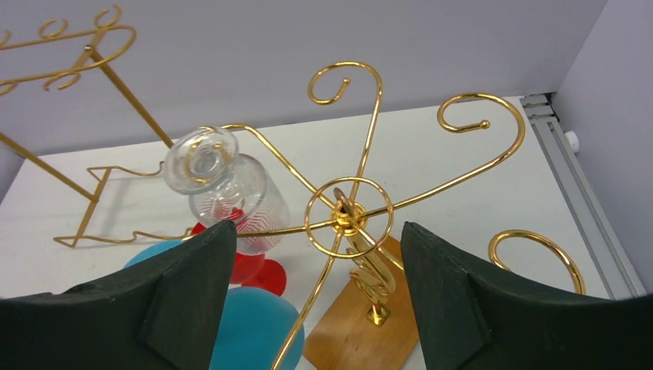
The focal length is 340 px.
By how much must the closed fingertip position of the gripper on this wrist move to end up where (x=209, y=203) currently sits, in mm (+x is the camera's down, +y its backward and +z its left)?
(-5, -81, 76)

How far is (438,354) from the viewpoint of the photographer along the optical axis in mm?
101

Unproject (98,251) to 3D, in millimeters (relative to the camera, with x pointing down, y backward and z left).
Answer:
(126, -619, 423)

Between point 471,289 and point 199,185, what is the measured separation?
18.7cm

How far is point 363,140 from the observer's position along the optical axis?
0.651 meters

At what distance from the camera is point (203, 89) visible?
0.636 metres

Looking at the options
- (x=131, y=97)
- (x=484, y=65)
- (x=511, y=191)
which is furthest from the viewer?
(x=484, y=65)

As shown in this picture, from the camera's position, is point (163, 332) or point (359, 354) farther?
point (359, 354)

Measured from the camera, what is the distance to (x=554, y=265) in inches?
18.67

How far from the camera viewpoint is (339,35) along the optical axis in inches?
21.34

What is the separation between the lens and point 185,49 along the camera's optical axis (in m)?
0.560

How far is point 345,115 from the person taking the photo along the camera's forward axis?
69.9 centimetres

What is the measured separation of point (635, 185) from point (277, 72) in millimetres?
588

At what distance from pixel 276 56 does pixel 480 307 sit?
22.52 inches

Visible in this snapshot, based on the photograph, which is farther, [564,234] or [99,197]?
[99,197]

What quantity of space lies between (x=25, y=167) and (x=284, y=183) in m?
0.647

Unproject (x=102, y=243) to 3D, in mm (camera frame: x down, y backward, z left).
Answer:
(111, -628, 420)

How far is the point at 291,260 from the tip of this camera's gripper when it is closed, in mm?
414

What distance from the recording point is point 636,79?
0.466 meters

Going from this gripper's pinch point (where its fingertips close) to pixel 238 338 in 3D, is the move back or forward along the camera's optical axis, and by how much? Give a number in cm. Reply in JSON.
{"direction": "forward", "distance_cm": 8.7}

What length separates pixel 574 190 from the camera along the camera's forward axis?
0.539 metres

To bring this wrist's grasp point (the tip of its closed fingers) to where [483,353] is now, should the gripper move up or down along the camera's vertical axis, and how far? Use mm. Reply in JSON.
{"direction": "down", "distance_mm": 19}

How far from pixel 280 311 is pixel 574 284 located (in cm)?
37.7

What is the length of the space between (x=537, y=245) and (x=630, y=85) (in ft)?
0.867

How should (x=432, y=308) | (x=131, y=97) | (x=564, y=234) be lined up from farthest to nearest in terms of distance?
(x=564, y=234) → (x=131, y=97) → (x=432, y=308)

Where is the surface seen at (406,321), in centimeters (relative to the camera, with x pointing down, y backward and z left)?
(18.4, -45.0, -11.2)

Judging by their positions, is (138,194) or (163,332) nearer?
(163,332)
